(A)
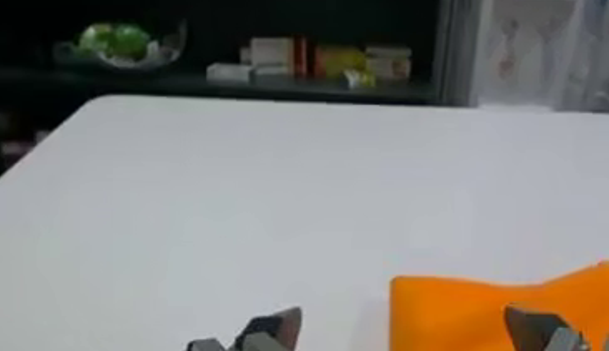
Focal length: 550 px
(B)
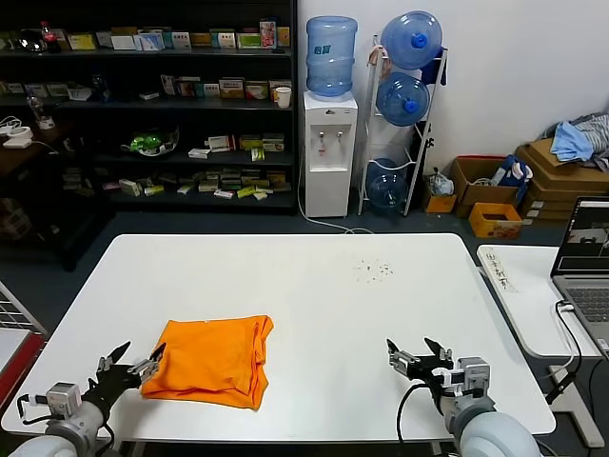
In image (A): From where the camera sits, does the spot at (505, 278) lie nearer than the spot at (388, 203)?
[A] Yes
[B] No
[A]
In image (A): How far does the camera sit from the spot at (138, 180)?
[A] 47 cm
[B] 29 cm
[A]
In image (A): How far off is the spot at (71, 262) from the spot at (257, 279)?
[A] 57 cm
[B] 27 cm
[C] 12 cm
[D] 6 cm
[C]
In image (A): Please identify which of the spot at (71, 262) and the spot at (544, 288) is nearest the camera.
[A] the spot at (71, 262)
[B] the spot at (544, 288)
[B]
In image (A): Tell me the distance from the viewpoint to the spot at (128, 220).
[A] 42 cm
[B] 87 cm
[A]
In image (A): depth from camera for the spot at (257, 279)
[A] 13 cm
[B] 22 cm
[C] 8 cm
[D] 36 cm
[D]
